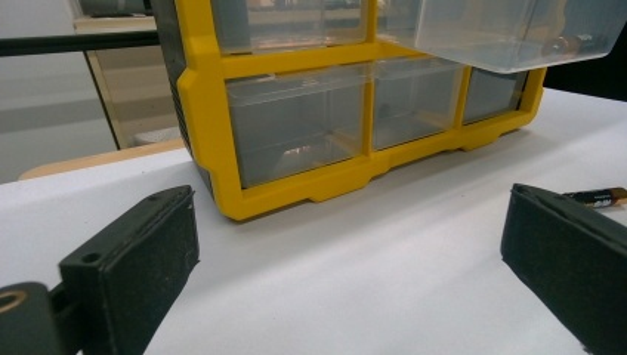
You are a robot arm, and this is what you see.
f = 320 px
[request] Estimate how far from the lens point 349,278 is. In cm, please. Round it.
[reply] 20 cm, roughly.
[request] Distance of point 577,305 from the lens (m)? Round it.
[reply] Somewhere near 0.06 m.
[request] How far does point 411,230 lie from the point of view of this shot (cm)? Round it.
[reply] 24 cm from the camera.
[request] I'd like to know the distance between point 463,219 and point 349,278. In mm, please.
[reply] ~109 mm
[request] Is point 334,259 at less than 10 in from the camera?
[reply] yes
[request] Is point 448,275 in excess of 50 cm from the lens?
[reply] no
